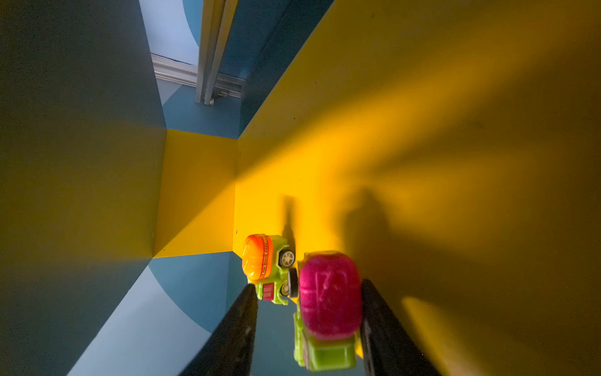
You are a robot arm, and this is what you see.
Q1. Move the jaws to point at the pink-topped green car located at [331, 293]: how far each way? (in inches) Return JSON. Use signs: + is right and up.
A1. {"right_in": 0.5, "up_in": 0.4}

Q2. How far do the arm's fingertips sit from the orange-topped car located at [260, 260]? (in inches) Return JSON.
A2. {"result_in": 2.6}

